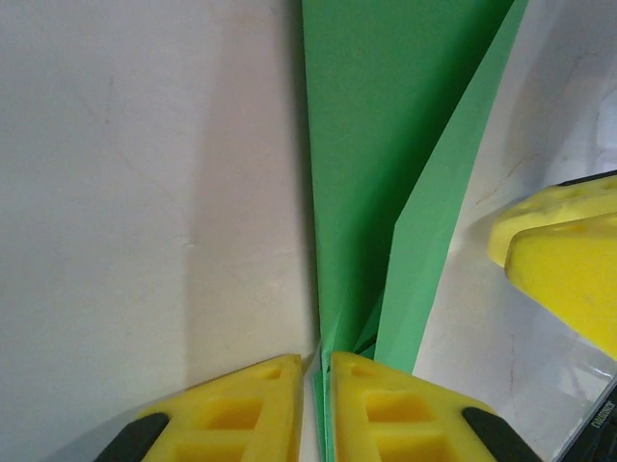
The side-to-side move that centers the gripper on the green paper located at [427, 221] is 3.1 centimetres to the right.
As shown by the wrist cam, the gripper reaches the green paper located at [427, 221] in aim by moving up.
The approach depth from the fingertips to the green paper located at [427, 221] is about 2.6 centimetres.
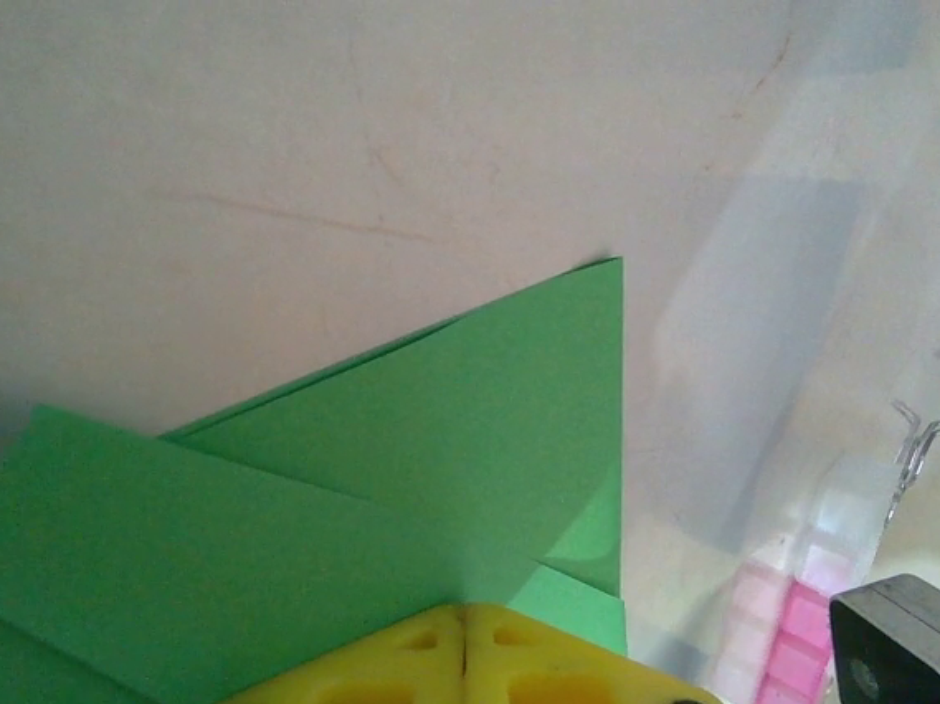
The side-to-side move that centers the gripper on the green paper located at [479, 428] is 0.2 centimetres to the right.
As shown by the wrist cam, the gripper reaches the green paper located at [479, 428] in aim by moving up.
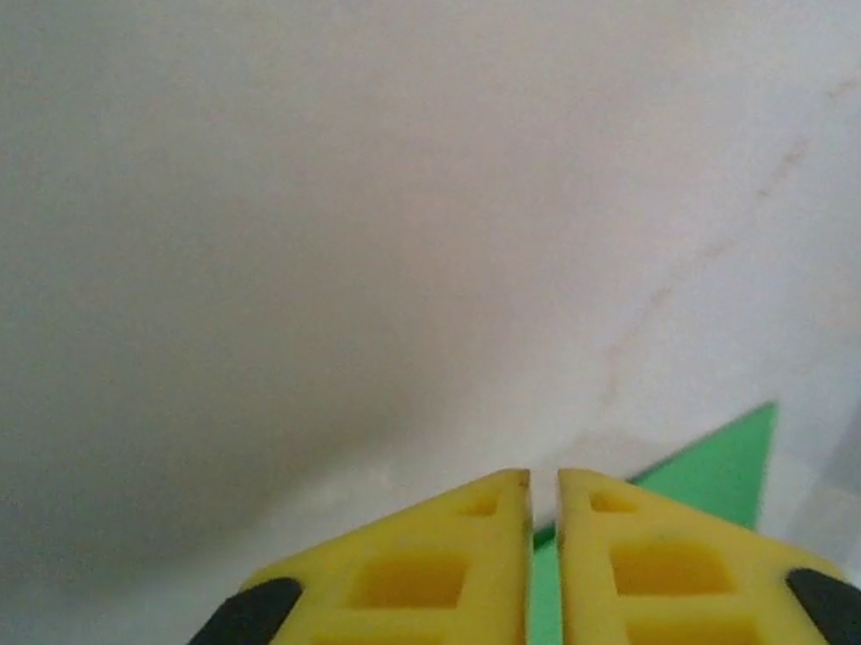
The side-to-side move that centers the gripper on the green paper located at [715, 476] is 4.1 centimetres to the right.
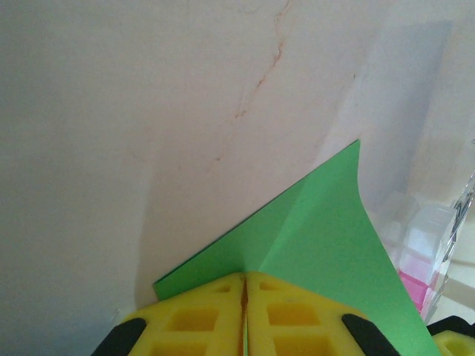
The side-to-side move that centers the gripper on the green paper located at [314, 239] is 2.9 centimetres to the right.
